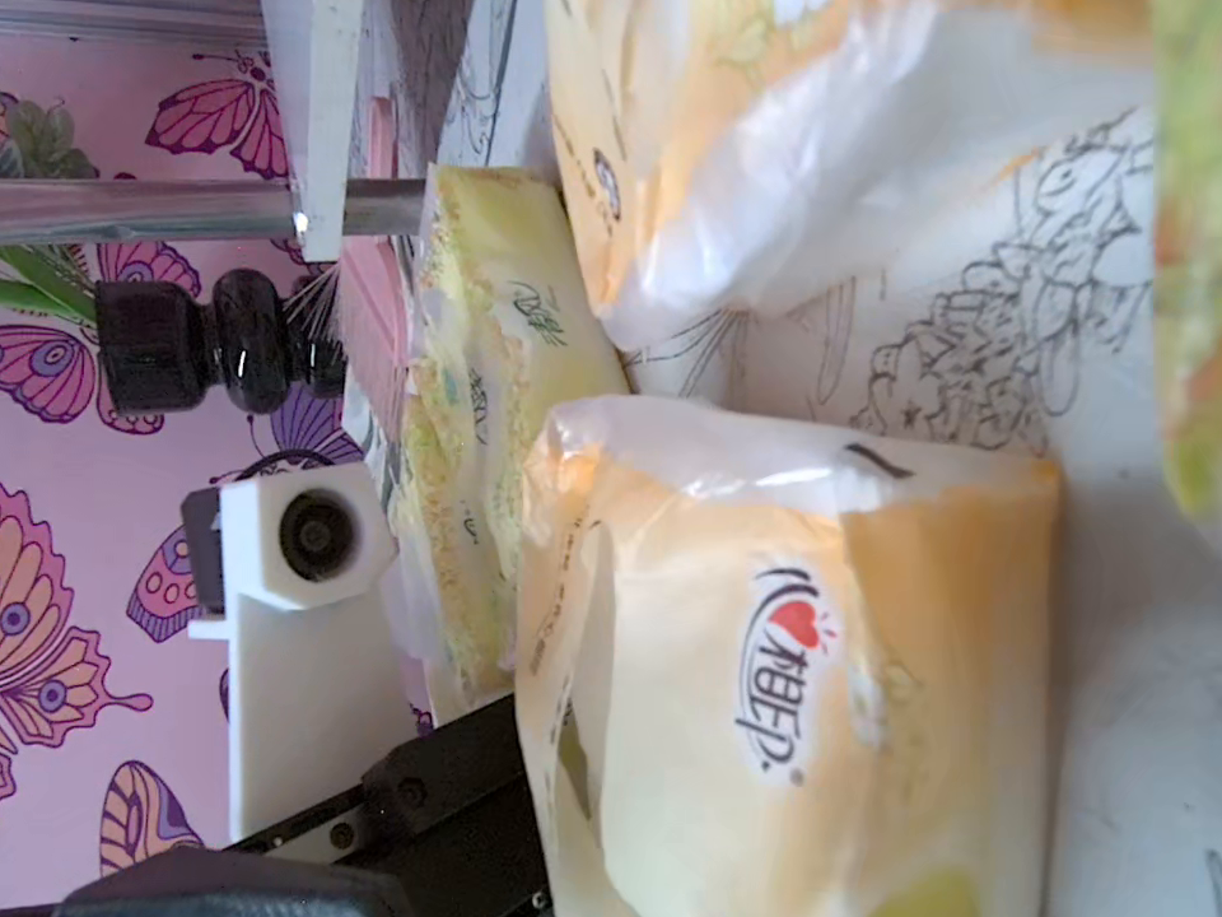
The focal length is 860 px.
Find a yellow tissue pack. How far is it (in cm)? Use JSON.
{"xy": [786, 589], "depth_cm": 10.6}
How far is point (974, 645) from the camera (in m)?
0.107
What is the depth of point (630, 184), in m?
0.127
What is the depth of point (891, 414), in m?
0.149
